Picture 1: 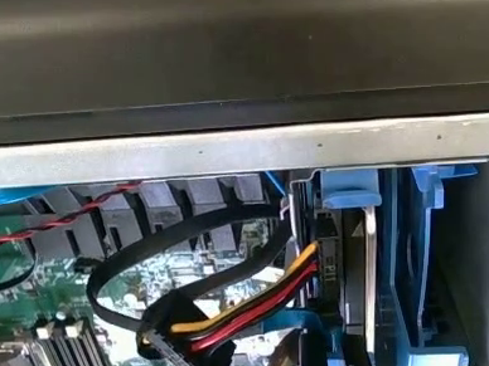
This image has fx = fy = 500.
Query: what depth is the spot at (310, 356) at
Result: 0.123 m.
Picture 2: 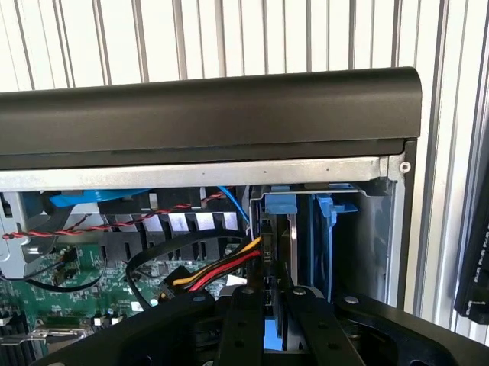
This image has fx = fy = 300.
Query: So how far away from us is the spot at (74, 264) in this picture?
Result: 0.335 m.
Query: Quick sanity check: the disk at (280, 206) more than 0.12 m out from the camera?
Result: Yes.
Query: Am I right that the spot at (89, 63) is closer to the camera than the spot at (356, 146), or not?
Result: No.
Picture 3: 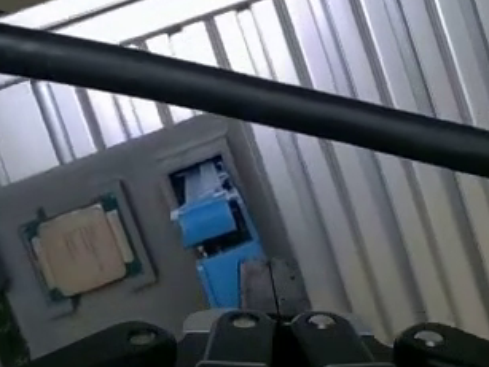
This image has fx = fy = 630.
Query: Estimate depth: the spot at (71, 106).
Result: 0.340 m.
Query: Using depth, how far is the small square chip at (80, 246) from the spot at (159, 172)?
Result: 0.057 m.
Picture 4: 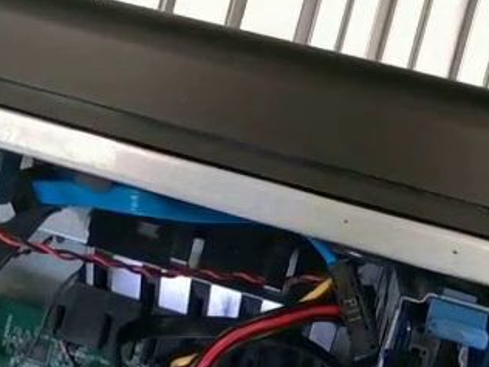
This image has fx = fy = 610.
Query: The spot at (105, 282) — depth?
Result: 0.254 m.
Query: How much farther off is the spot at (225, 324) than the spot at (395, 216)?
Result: 0.080 m.
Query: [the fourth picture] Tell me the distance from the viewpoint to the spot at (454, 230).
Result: 0.151 m.
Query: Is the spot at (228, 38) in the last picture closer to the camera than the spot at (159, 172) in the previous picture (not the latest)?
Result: Yes.
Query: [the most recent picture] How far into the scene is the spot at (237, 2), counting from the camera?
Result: 0.343 m.
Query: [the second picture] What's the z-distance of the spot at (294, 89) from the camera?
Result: 0.131 m.
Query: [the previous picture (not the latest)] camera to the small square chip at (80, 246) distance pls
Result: 0.331 m.
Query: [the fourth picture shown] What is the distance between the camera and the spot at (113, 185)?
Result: 0.179 m.
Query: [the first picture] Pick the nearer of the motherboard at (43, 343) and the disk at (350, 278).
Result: The disk.
